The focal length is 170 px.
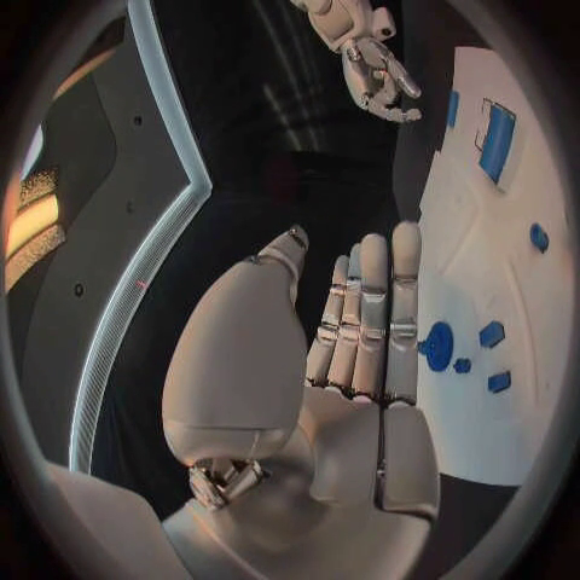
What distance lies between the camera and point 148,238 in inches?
39.41

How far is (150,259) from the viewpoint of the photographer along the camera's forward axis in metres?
1.009

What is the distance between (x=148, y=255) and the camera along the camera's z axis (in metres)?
0.993

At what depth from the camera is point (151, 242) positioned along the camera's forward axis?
1021 millimetres

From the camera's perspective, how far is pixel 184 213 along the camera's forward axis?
1260 millimetres
